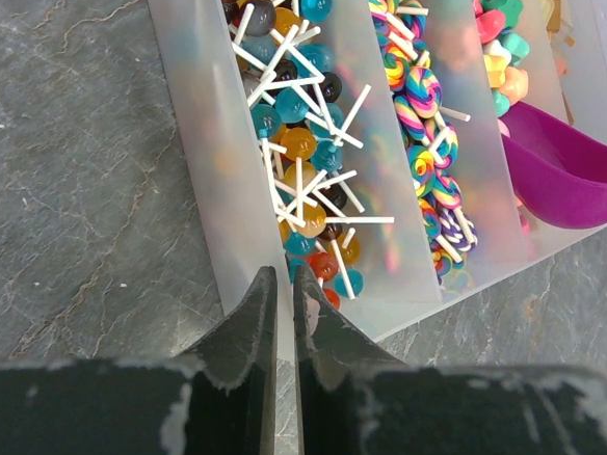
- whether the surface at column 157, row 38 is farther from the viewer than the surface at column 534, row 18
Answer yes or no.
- No
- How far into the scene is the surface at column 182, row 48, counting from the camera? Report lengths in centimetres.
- Roughly 17 centimetres
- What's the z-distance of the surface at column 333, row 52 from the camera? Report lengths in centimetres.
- Roughly 20 centimetres
